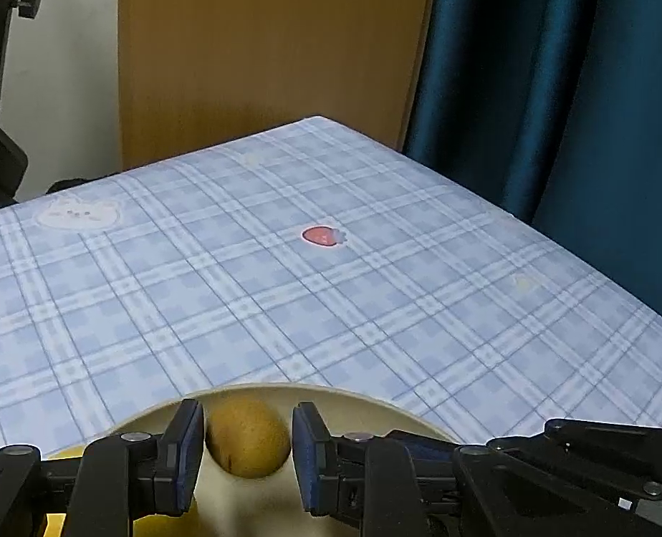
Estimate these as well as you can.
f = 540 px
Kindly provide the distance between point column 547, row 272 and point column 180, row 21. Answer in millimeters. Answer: Just about 402 millimeters.
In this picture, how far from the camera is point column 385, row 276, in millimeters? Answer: 347 millimeters, roughly.
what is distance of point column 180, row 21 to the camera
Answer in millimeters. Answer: Depth: 473 millimeters.
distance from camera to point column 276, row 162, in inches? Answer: That's 18.1 inches.
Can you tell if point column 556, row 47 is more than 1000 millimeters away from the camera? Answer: no
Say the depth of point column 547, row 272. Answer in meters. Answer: Approximately 0.386 meters.
